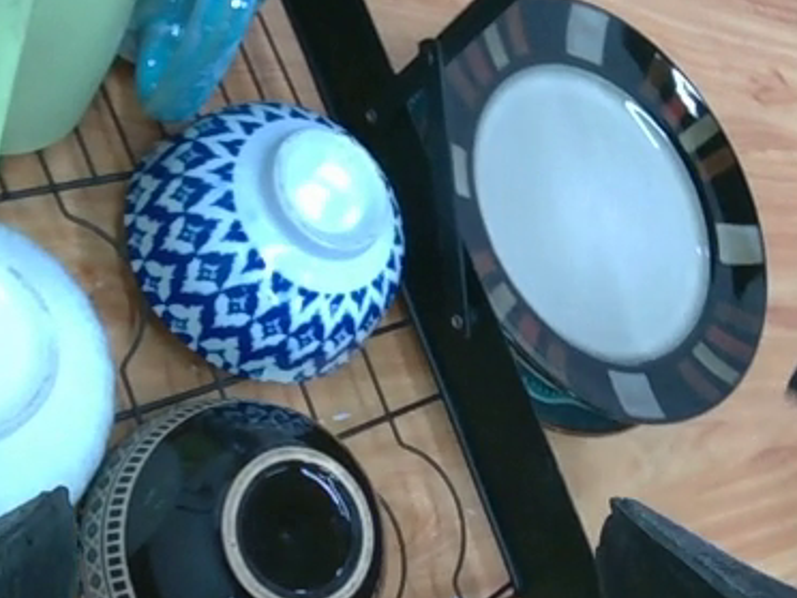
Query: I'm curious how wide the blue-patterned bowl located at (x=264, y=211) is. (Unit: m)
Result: 0.103m
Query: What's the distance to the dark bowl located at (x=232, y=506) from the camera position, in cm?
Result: 28.1cm
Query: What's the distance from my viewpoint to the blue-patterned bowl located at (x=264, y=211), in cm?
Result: 32.8cm
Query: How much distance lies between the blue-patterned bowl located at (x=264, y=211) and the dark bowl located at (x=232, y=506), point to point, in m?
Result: 0.110m
